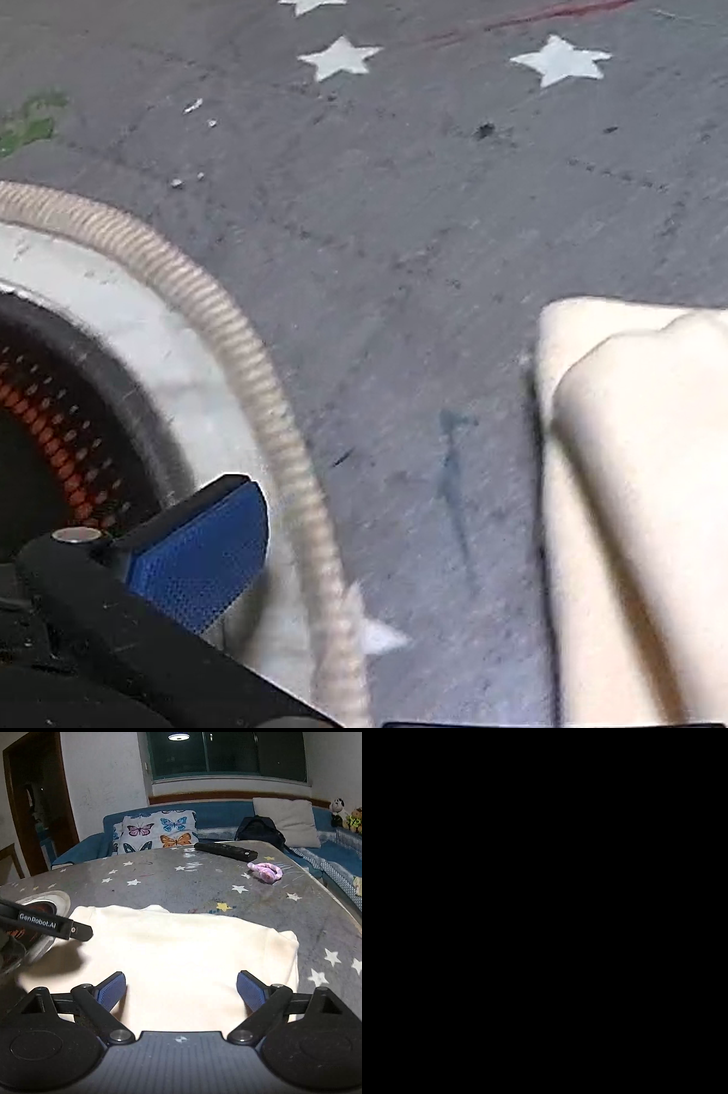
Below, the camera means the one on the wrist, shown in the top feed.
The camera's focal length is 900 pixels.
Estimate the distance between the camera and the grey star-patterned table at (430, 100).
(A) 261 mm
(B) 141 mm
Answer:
(A) 261 mm
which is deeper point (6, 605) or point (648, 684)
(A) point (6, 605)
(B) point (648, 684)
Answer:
(B) point (648, 684)
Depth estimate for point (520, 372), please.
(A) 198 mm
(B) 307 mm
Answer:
(A) 198 mm
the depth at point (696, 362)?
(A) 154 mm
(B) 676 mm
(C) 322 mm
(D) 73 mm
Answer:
(A) 154 mm
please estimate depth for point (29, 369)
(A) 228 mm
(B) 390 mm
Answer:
(A) 228 mm
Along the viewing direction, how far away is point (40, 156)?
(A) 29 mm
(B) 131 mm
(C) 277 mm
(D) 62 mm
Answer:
(C) 277 mm
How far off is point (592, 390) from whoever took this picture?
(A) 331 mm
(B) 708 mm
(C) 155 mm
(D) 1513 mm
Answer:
(C) 155 mm
